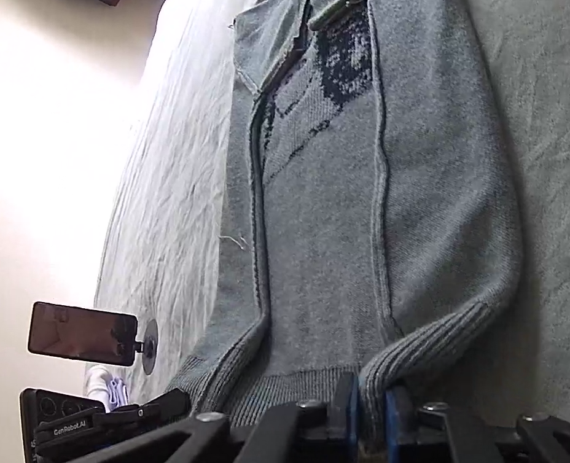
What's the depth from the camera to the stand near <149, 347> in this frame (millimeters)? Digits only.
626
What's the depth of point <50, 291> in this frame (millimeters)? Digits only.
1758
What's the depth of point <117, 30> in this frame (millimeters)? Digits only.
2336
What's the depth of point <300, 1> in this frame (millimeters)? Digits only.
407
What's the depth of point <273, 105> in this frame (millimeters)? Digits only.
399
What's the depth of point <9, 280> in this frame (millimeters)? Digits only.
1670
